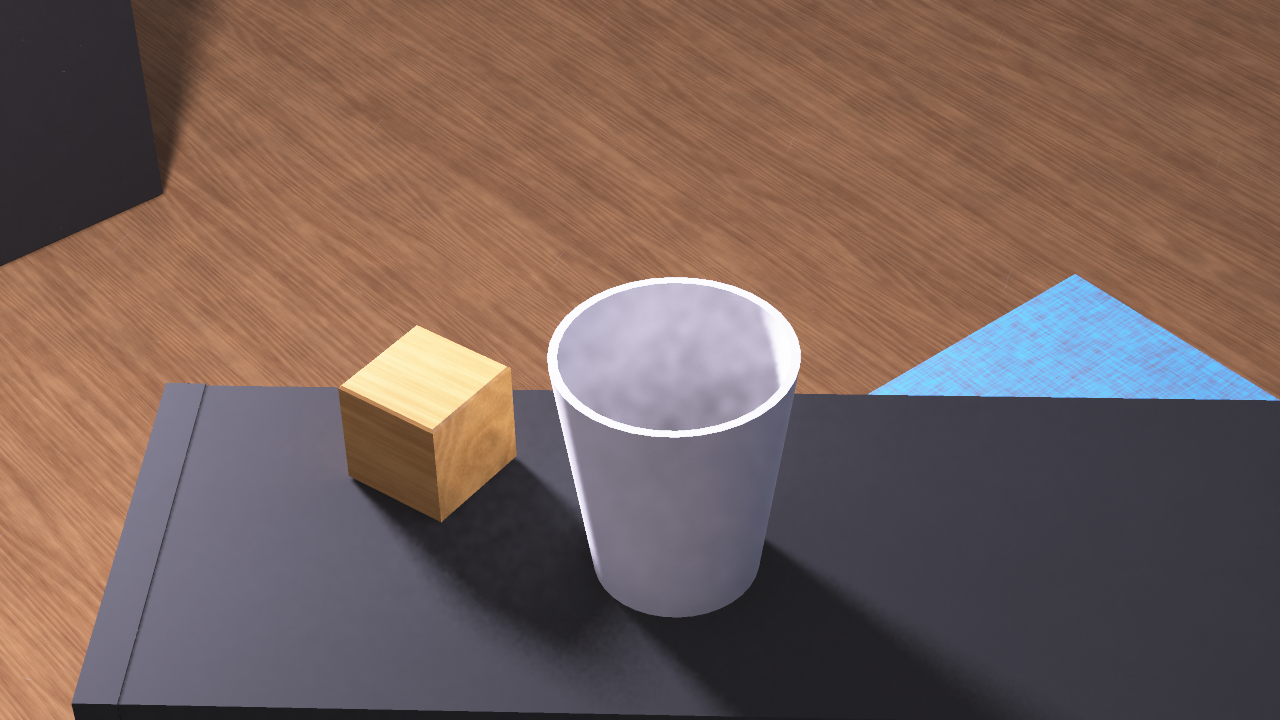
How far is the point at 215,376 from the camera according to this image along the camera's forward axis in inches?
108.35

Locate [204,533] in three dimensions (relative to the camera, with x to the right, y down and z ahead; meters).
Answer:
(-0.146, 0.058, 0.853)

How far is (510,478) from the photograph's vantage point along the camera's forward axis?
0.872 meters

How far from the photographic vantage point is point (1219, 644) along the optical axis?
0.805 meters

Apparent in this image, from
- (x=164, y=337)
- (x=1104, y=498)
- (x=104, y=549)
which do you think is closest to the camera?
(x=1104, y=498)

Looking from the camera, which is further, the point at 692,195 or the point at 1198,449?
the point at 692,195

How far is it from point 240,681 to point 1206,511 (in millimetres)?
325

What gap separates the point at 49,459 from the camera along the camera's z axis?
2651 millimetres

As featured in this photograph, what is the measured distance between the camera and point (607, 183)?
301.8 cm

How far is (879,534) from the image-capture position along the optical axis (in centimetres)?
84.7

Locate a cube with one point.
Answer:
(428, 422)

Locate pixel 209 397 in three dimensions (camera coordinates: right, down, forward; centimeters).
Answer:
(-15.4, 1.3, 90.9)

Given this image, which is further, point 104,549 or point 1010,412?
point 104,549

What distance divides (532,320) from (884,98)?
1.987 feet

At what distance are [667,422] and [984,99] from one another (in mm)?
2365

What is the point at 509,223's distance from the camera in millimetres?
2960

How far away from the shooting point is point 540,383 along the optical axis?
2.732m

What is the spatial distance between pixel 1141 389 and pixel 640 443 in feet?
3.162
